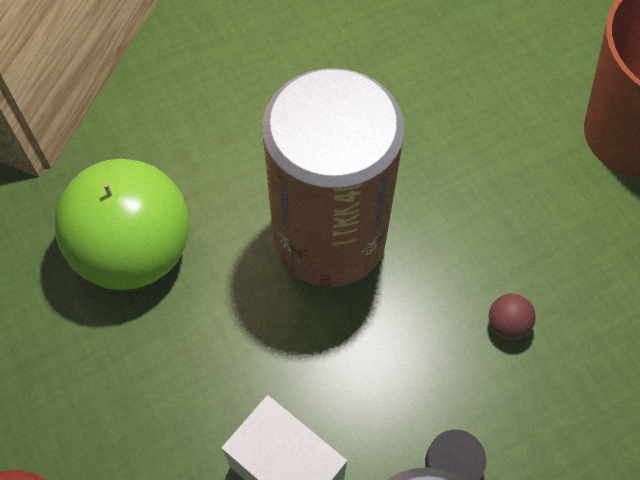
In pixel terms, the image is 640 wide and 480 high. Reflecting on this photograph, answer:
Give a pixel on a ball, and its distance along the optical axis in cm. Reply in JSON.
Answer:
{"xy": [512, 316], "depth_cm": 45.3}

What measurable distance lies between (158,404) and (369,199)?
0.537ft

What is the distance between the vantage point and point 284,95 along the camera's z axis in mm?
397

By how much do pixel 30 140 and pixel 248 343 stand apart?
174mm

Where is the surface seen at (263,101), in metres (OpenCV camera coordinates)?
(-0.036, -0.089, 0.543)

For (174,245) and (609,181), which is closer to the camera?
(174,245)

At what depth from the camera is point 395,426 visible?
17.76 inches

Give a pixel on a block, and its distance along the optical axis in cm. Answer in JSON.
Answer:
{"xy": [280, 448], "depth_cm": 40.1}

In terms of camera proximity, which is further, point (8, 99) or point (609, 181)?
point (609, 181)

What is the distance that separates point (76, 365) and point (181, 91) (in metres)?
0.189

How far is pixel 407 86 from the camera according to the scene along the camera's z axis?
549 mm

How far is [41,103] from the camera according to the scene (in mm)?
484

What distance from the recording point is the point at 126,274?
0.444 meters

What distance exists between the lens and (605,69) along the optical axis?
46.4 cm

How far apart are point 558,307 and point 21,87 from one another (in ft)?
1.054

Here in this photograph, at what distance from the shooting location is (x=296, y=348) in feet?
1.542

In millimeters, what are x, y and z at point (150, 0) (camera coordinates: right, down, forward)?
(-114, -161, 569)

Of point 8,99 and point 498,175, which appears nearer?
point 8,99

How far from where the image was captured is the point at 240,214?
50.7 centimetres
